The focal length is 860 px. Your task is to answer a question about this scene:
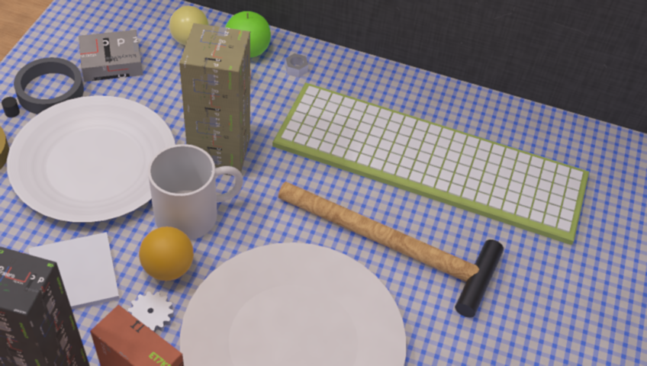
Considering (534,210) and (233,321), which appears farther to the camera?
(534,210)

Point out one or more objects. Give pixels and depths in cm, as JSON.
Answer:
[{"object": "cap", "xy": [11, 107], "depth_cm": 120.5}, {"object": "ball", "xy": [165, 253], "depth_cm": 102.6}, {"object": "tile", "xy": [83, 268], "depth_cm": 106.6}, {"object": "keyboard", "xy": [436, 162], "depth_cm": 120.3}]

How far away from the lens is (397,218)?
1158 millimetres

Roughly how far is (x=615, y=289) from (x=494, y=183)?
0.213 meters

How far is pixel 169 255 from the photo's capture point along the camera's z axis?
1027 millimetres

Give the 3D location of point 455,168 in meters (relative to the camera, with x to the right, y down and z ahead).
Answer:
(0.186, -0.020, 1.201)

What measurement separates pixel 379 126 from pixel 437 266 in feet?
0.800

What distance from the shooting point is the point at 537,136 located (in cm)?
126.9

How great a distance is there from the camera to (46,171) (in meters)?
1.160

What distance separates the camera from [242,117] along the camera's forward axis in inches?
43.91

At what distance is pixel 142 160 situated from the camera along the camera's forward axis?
1.184 metres

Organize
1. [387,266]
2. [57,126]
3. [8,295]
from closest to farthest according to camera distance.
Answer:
[8,295] < [387,266] < [57,126]

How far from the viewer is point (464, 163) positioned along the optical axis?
1.205 m

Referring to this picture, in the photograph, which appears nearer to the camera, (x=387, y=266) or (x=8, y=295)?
(x=8, y=295)

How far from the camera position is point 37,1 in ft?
7.673

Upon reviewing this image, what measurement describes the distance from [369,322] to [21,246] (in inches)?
17.78

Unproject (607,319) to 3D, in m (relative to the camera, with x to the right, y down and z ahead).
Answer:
(0.360, 0.173, 1.083)

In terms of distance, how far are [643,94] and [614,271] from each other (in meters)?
0.278
